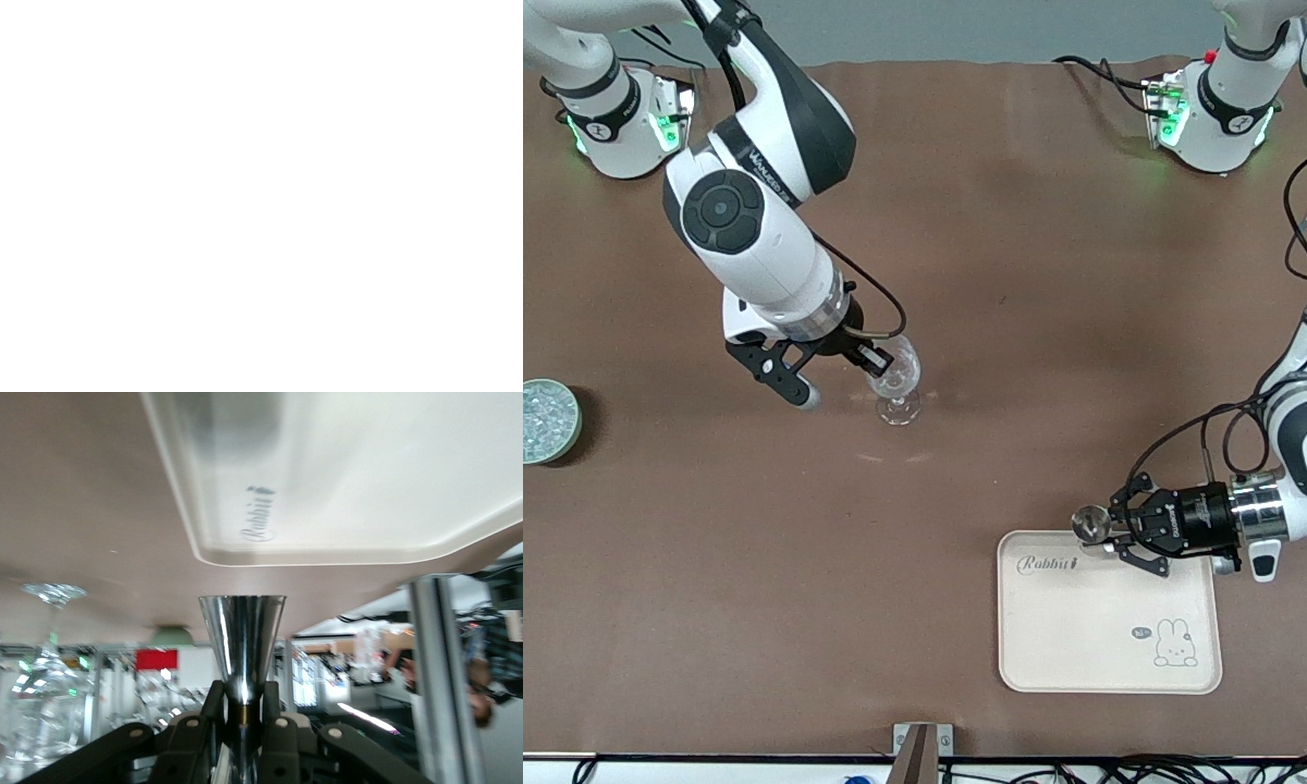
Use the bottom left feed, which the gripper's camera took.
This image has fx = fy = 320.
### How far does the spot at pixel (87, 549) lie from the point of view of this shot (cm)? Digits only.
26.9

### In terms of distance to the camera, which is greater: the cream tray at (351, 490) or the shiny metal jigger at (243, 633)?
cream tray

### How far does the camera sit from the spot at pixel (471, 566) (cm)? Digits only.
35.1

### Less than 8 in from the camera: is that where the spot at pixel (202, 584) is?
No.

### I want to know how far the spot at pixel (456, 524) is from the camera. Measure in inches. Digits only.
9.6

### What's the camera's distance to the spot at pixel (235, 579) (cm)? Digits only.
39.5

